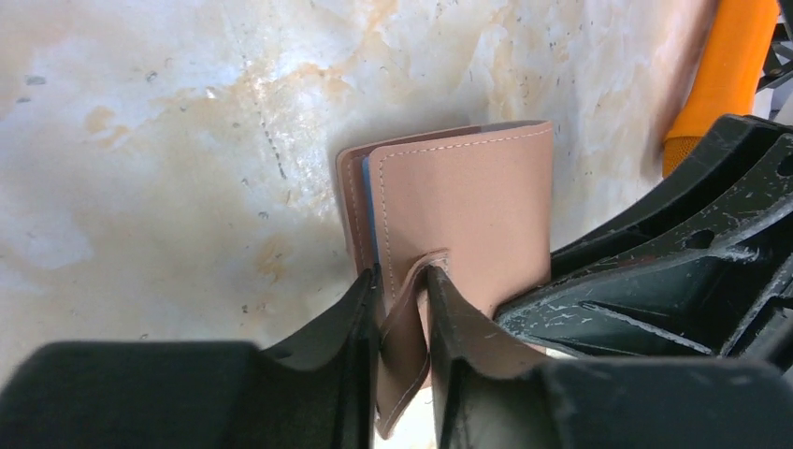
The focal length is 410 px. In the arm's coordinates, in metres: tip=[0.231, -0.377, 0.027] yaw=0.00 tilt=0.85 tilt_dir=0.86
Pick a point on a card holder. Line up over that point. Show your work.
Card holder: pixel (447, 189)
Where the gripper would land: (403, 277)
Gap right in the picture ~ 0.010 m
Gap up in the picture ~ 0.033 m
Picture right, in the arm's axes = (cos(yaw), sin(yaw)) = (cos(0.00), sin(0.00)) = (1.000, 0.000)
Picture up, in the arm's axes = (-sin(yaw), cos(yaw)) = (0.000, 1.000)
Move = gap right * picture right + gap up * picture up = 0.010 * (1.000, 0.000) + 0.033 * (0.000, 1.000) = (0.010, 0.033) m
Goal = tip + move = (0.231, -0.377) + (0.010, 0.033) = (0.241, -0.344) m
Distance to move = sqrt(0.010**2 + 0.033**2) = 0.034 m
Lined up already (within 0.02 m)? 0.034 >= 0.02, so no
